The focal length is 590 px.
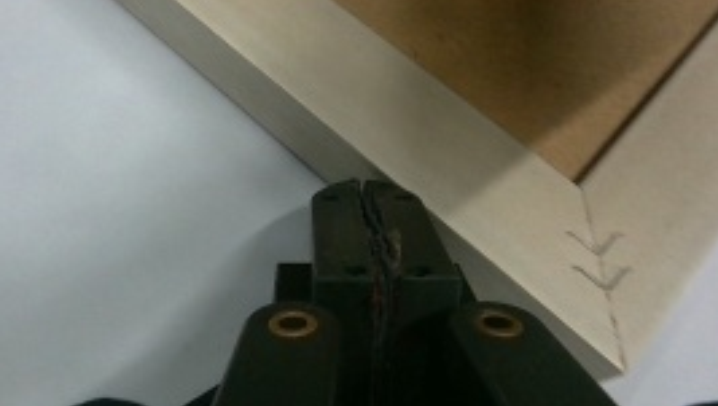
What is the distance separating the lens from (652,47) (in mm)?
182

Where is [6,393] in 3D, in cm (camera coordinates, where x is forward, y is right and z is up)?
(10.5, -6.8, -3.7)

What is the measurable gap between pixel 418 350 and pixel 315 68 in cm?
7.2

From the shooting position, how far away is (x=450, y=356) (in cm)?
7.3

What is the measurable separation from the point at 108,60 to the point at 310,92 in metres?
0.06

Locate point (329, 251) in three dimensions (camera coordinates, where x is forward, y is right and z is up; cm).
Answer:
(8.6, -0.5, -0.7)

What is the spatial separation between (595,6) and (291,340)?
0.517ft

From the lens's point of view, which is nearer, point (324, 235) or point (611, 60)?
point (324, 235)

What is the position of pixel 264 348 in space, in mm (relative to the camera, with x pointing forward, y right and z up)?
(68, -11, -17)

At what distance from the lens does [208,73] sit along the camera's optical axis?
0.14 meters

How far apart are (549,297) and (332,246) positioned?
1.77 inches

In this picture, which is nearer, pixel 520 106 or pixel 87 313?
pixel 87 313

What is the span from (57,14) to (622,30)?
160mm

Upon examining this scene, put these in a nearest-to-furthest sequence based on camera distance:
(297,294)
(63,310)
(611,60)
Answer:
(297,294) < (63,310) < (611,60)

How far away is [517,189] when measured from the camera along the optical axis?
5.37 inches

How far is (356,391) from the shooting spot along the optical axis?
8.1 cm

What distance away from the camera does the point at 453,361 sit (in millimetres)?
73

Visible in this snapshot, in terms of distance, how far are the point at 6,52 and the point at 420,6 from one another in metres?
0.11

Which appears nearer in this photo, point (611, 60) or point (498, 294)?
point (498, 294)

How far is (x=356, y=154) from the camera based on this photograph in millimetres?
116

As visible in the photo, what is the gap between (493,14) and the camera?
0.574 ft

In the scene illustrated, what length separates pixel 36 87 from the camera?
133mm

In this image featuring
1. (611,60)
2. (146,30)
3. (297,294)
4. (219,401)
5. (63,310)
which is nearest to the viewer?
(219,401)
